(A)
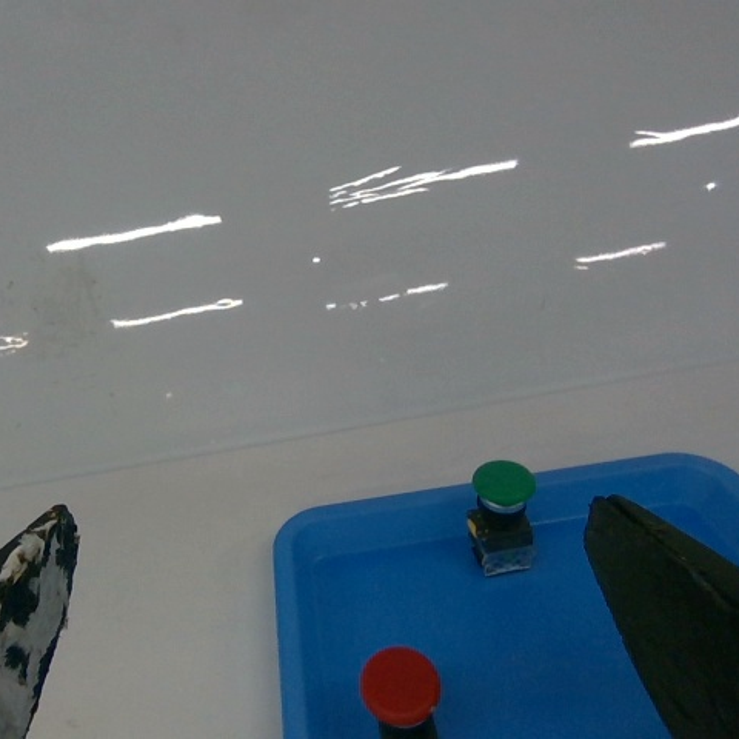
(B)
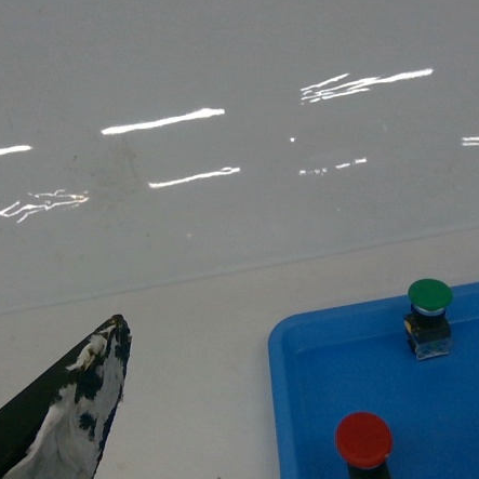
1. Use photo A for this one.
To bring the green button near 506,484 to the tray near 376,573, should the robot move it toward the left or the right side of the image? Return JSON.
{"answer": "left"}
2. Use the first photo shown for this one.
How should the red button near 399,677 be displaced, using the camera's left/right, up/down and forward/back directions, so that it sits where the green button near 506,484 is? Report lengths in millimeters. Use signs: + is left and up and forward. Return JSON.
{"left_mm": -84, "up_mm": 79, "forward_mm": 92}
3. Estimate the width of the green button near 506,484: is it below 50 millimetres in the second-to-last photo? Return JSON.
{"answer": true}
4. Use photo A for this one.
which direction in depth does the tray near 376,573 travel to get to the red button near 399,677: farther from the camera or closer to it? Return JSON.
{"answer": "closer"}
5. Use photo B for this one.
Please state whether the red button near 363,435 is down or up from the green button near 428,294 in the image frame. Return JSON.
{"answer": "down"}
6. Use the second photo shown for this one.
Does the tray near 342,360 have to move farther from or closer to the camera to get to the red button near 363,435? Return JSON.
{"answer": "closer"}
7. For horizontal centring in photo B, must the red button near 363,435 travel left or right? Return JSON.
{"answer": "left"}
